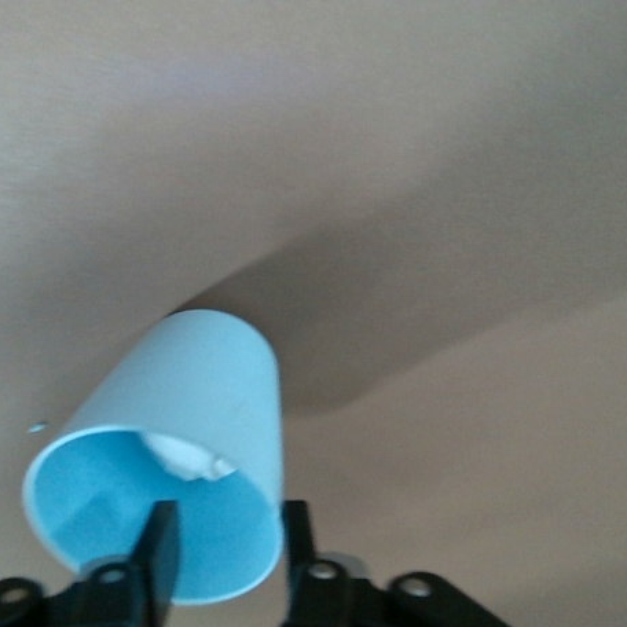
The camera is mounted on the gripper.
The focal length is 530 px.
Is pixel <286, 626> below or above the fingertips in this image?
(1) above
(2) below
2
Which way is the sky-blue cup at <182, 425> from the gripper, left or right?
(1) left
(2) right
1
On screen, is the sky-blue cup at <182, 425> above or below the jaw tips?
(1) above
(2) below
1
